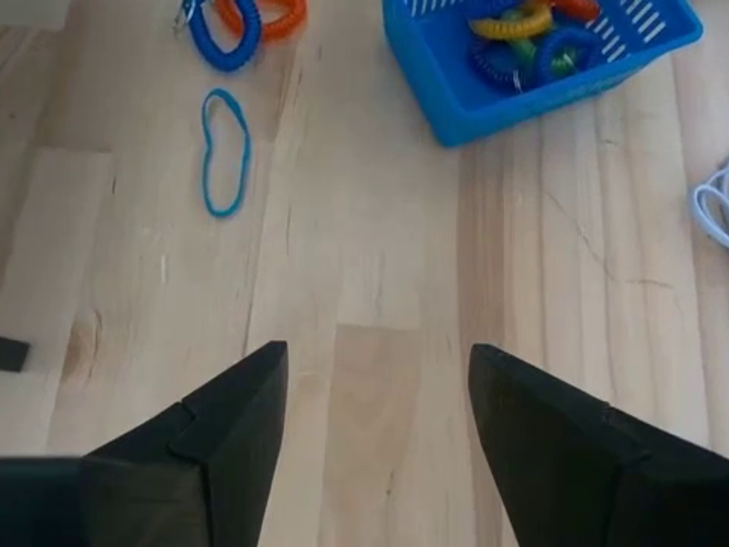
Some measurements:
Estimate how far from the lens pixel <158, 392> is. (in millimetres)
Roughly 246 mm from the viewpoint.
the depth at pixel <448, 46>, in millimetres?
It's roughly 319 mm from the lens.
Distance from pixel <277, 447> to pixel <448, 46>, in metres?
Estimated: 0.297 m.
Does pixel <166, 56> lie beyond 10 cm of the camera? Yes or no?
Yes.
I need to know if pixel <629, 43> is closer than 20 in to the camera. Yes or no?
Yes.
